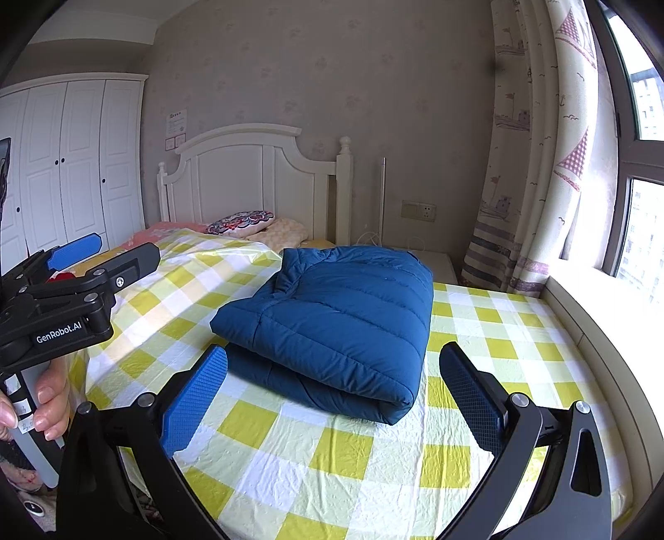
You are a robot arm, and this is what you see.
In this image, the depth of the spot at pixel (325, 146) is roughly 1202 millimeters.
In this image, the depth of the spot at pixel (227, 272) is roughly 612 millimeters.
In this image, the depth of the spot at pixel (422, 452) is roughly 223 millimeters.
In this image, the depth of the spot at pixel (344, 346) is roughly 262 millimeters.
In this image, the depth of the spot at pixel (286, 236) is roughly 1197 millimeters.
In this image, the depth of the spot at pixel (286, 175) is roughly 1282 millimeters.
